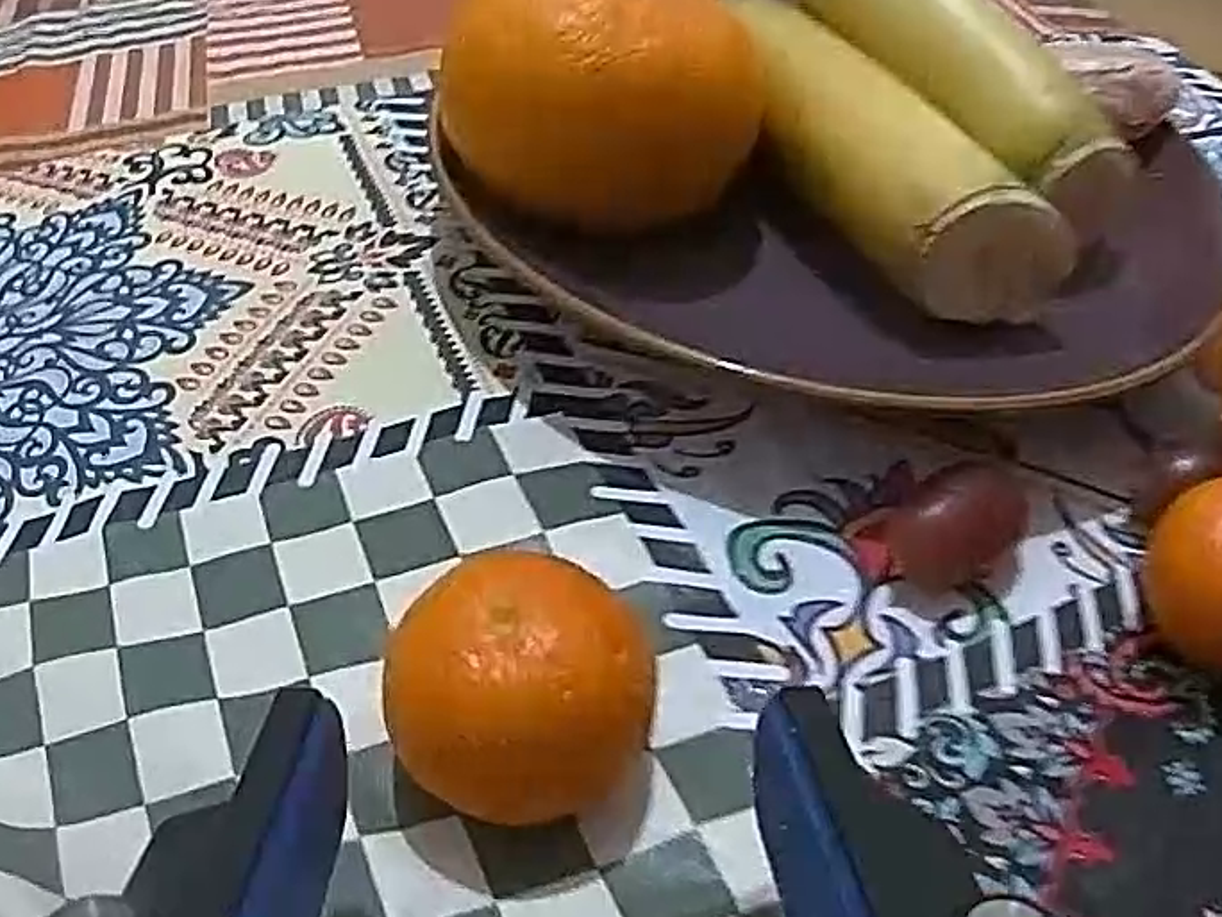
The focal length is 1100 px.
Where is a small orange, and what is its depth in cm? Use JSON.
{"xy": [515, 676], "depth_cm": 13.3}
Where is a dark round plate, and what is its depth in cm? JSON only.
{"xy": [753, 288], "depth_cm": 22.1}
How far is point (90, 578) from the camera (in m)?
0.178
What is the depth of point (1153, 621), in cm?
17.0
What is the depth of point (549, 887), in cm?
14.0
